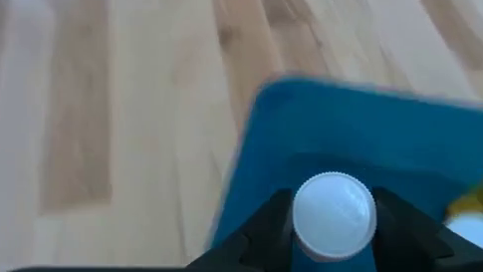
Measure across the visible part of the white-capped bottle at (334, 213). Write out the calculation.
Actual span ≈ 2.6 cm
Endpoints: (334, 171), (334, 261)
Span in pixels = 261 - 171 = 90 px
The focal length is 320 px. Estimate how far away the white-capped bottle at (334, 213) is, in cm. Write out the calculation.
Depth = focal length · actual span / span in pixels = 320 · 2.6 / 90 = 9.2 cm
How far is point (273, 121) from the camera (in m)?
0.187
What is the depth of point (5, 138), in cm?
23.1
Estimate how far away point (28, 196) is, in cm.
21.1
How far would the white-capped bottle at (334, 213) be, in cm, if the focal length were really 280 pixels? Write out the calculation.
Depth = focal length · actual span / span in pixels = 280 · 2.6 / 90 = 8.1 cm
